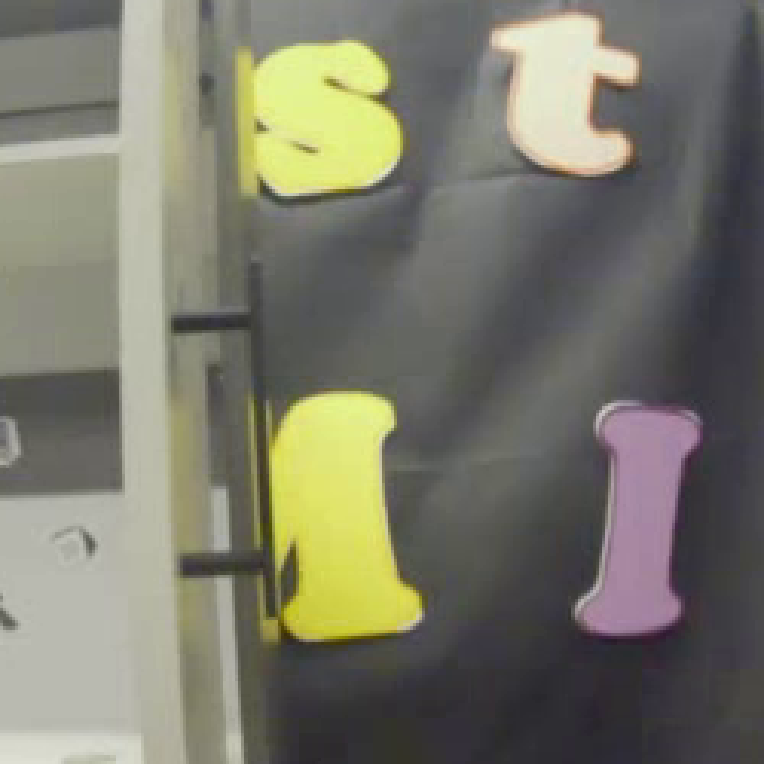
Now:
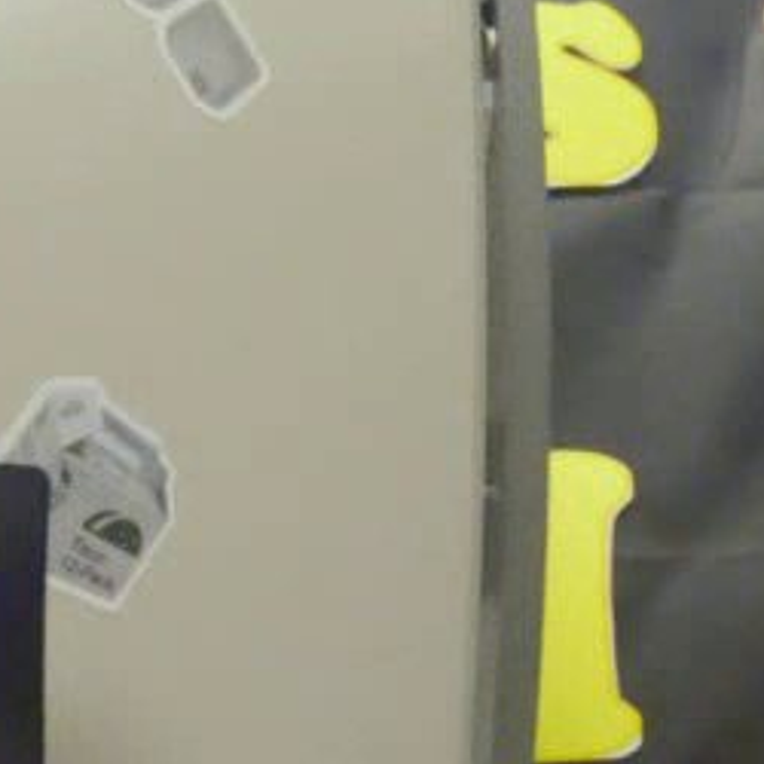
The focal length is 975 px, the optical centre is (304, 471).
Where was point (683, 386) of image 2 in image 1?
[432, 337]
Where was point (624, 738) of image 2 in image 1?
[407, 614]
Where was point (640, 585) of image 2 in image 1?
[408, 493]
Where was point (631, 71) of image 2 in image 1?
[379, 95]
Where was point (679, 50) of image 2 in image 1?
[419, 74]
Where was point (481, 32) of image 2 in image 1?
[209, 99]
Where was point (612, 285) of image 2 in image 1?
[369, 264]
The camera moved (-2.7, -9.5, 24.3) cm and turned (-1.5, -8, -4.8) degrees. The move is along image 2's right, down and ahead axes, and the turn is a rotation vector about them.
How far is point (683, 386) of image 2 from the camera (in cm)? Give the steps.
Same point in image 1: (432, 337)
Lens distortion: too large to triangulate
Depth ≈ 80.0 cm
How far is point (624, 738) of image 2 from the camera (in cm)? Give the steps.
Same point in image 1: (407, 614)
Lens distortion: too large to triangulate
Depth ≈ 76.8 cm
